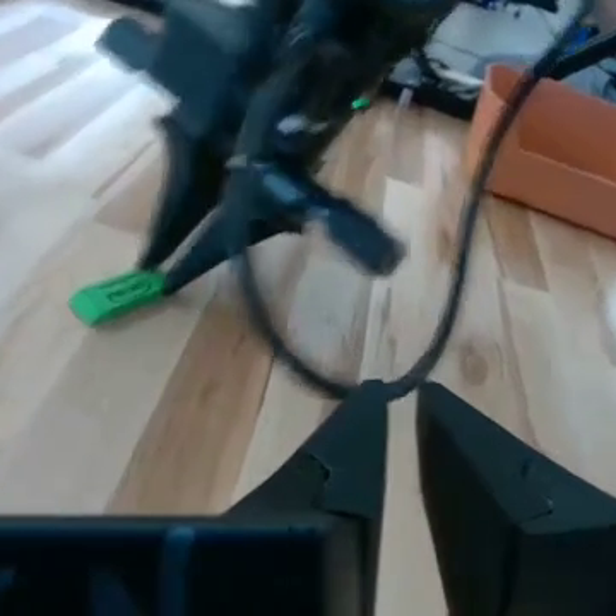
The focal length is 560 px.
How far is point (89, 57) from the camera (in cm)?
47.5
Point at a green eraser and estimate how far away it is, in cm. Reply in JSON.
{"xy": [117, 298], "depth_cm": 26.6}
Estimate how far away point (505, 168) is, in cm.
48.0
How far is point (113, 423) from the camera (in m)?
0.226
